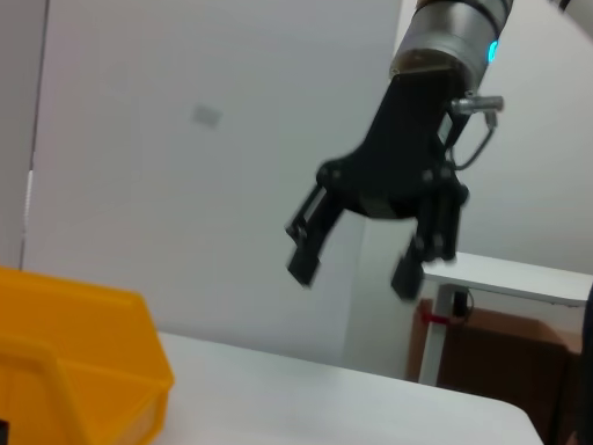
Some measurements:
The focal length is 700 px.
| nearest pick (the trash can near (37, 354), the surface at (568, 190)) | the trash can near (37, 354) |
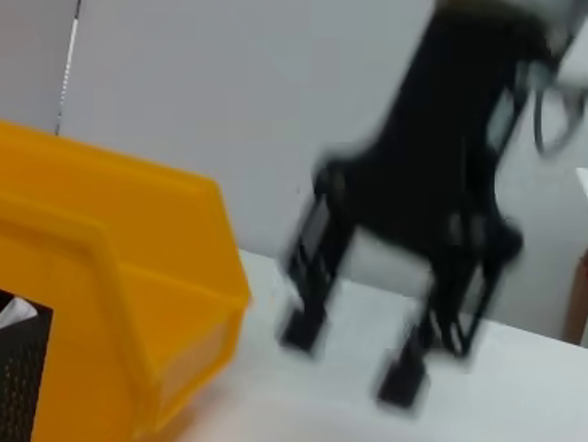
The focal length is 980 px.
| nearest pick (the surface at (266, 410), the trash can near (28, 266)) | the trash can near (28, 266) |
